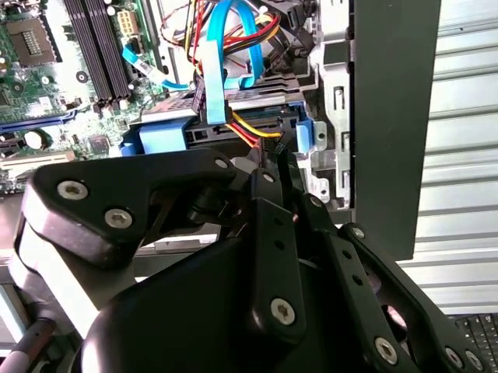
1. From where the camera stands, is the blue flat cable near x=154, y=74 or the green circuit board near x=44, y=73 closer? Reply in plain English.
Between the blue flat cable near x=154, y=74 and the green circuit board near x=44, y=73, the one closer to the camera is the blue flat cable.
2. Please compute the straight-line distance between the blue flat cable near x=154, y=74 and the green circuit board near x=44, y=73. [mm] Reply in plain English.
The distance from the blue flat cable near x=154, y=74 to the green circuit board near x=44, y=73 is 143 mm.
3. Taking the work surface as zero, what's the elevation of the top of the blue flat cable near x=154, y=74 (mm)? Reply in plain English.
Measured up from the work surface, the highest point of the blue flat cable near x=154, y=74 is at 50 mm.
